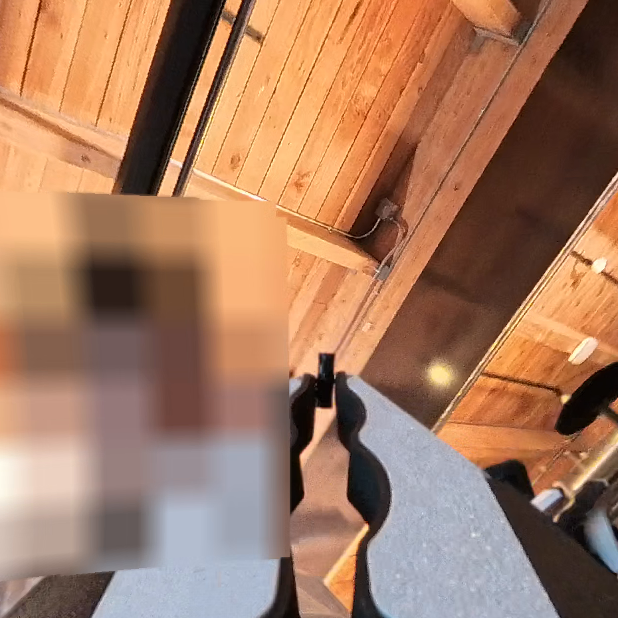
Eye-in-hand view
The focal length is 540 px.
Estimate the camera's range to the spot at column 409, row 378. [meters] Just the number.
Answer: 3.37
What depth would a depth sensor at the camera report for the spot at column 385, row 111? [meters] Just the number.
Answer: 2.94
what depth is the spot at column 450, row 519 at
[meters] Just the number.
Answer: 0.08
Judge whether the spot at column 267, row 4 lies more than 1.5 meters away from the camera.
Answer: yes
Which would the camera see as farther away: the spot at column 357, row 527 or the spot at column 441, row 278?
Answer: spot at column 357, row 527
What distance is the spot at column 30, row 603 from the camera at? [meters] Just the number.
Answer: 0.07
